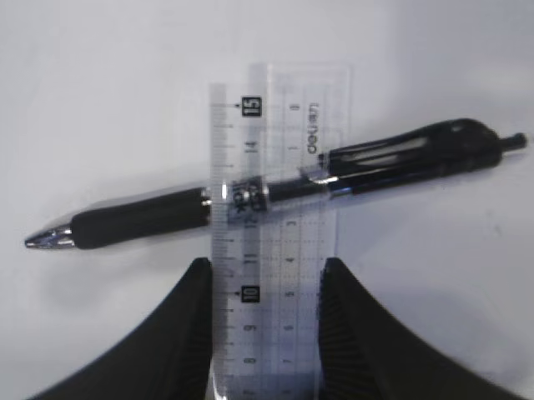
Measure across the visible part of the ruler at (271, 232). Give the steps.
Real size ~ 3.9 cm
Endpoints: (212, 232), (335, 232)
Size in pixels = 335 - 212 = 123 px
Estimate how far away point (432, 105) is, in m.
0.121
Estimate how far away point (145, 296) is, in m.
0.133
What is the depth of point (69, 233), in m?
0.120
